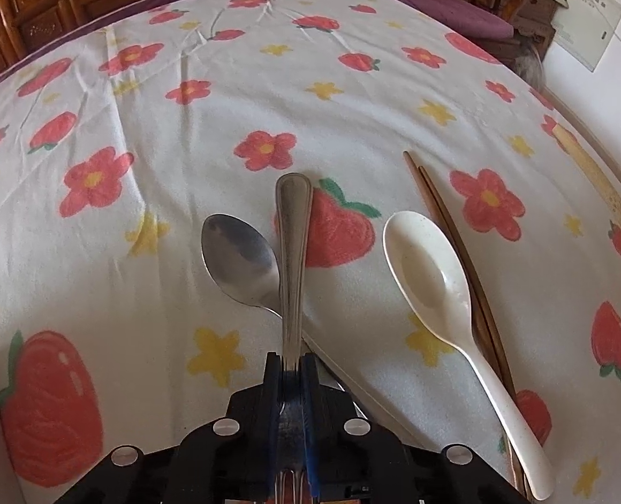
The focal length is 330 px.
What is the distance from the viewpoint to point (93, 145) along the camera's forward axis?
18.7 cm

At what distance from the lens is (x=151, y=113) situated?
0.666ft

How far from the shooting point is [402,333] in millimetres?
136

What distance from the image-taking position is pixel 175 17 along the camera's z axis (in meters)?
0.310

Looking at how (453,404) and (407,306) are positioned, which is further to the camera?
(407,306)

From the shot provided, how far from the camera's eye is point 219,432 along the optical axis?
0.072 m

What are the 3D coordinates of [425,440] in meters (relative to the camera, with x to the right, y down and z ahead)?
(0.049, 0.076, 0.113)

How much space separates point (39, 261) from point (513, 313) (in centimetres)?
25.9

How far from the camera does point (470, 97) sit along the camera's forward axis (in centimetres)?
24.0

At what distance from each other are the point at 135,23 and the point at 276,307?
0.427 m

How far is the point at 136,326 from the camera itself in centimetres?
12.9

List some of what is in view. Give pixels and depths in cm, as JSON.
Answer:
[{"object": "worktop", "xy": [345, 94], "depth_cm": 21.9}, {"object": "flowered cloth", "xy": [195, 143], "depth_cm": 18.6}, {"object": "metal spoon", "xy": [237, 260], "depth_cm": 14.0}]

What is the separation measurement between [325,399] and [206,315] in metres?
0.068

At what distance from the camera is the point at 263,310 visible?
0.450ft

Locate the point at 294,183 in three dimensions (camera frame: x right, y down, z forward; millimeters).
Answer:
(-8, -37, 172)

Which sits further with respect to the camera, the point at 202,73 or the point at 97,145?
the point at 202,73

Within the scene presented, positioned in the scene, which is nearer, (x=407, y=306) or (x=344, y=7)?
(x=407, y=306)

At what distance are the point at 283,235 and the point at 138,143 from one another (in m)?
0.122
